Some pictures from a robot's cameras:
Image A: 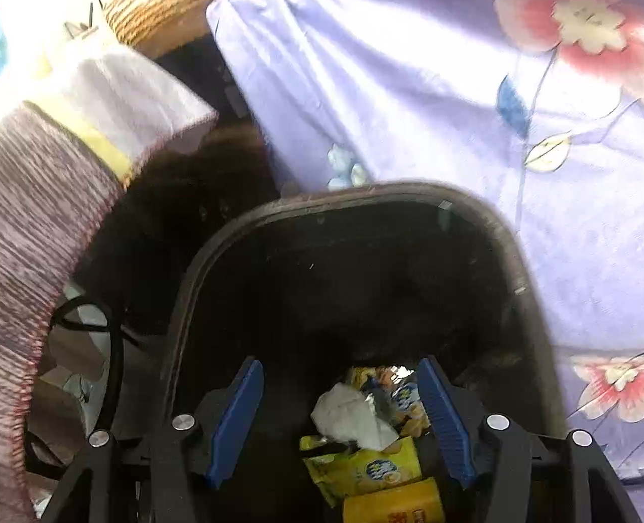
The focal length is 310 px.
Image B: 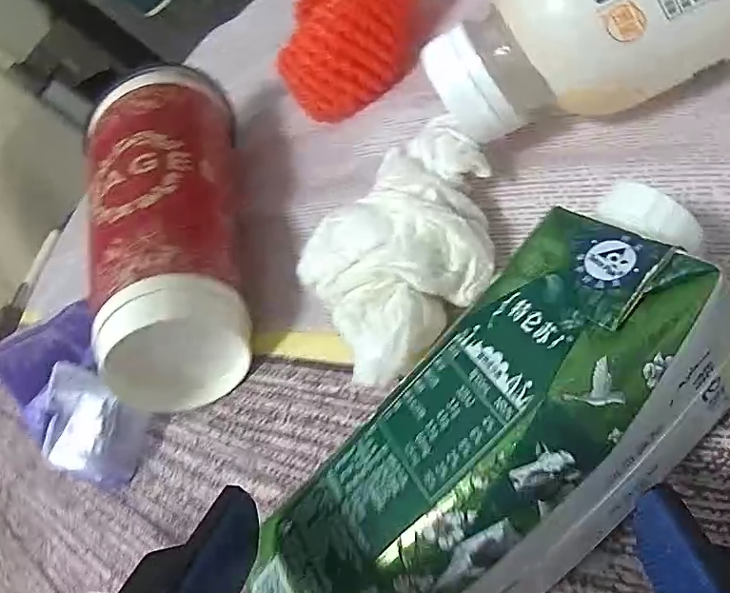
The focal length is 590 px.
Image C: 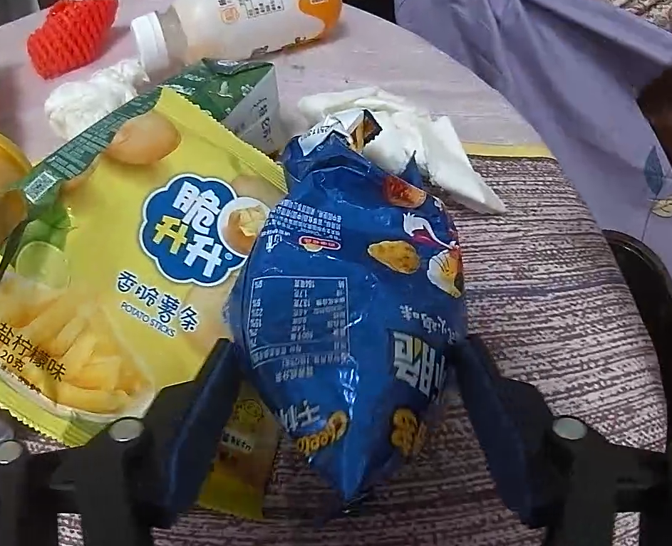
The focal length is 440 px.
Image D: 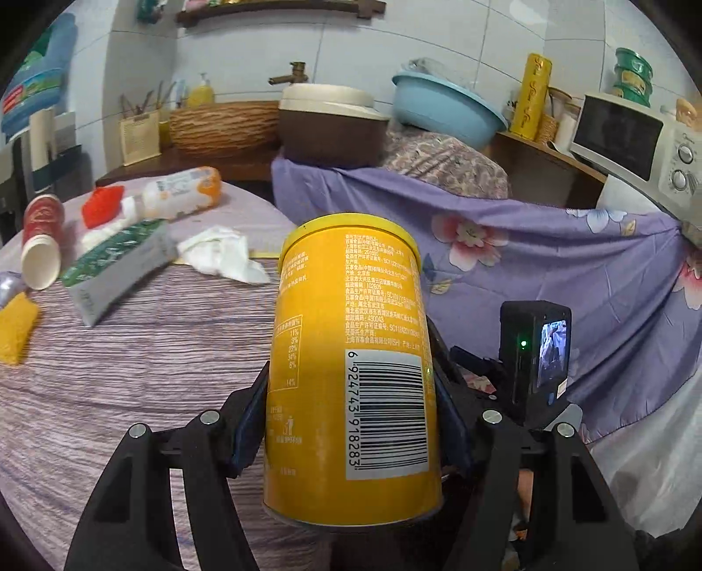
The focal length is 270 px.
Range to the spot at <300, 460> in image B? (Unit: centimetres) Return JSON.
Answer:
{"value_cm": 19.8}
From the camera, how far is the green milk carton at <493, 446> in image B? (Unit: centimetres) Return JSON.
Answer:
{"value_cm": 9.6}
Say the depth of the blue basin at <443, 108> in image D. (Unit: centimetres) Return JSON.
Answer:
{"value_cm": 50.8}
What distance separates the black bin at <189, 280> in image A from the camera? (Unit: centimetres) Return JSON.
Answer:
{"value_cm": 19.5}
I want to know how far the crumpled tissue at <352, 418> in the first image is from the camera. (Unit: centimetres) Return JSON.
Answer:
{"value_cm": 32.0}
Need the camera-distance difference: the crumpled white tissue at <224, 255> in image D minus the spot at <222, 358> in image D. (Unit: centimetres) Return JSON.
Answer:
{"value_cm": 5.3}
